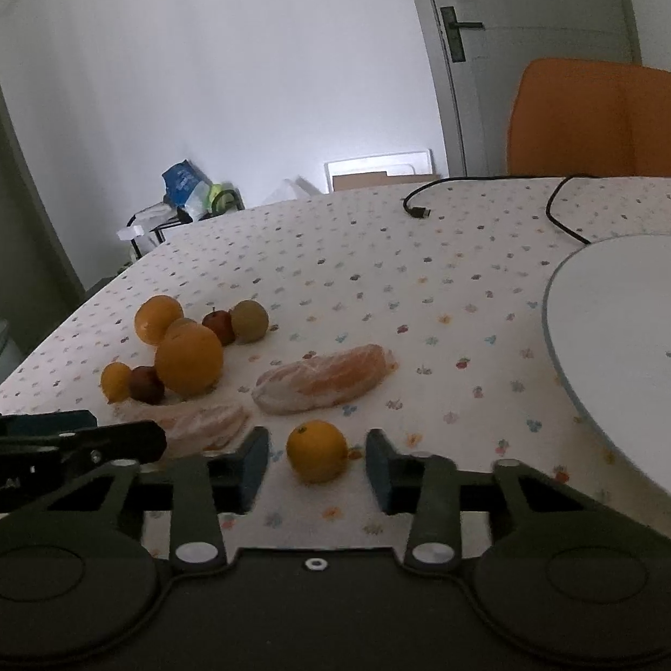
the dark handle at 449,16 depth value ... 1.06 m
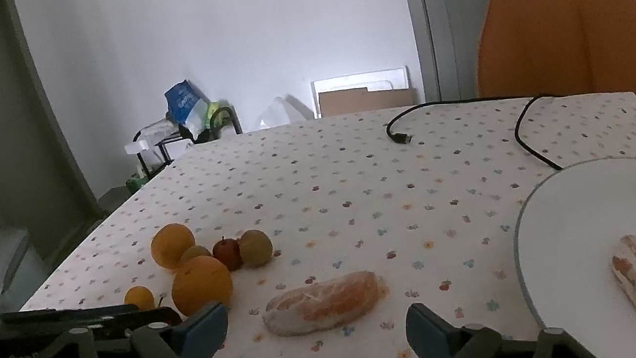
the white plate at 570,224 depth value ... 0.18 m
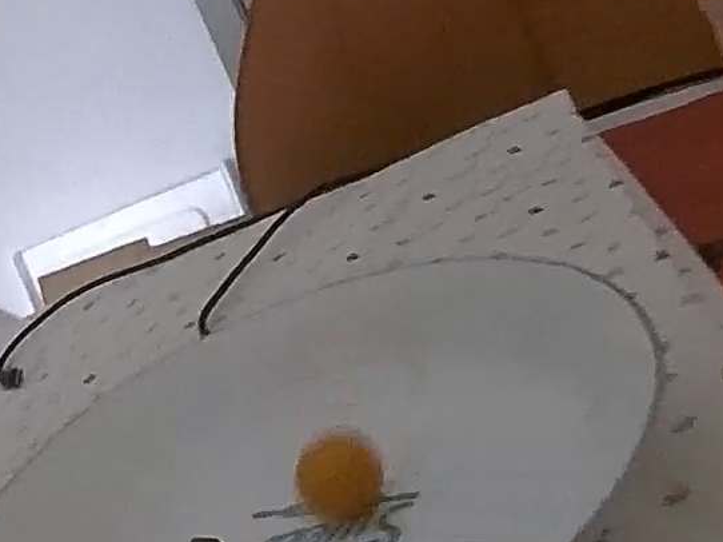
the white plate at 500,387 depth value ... 0.29 m
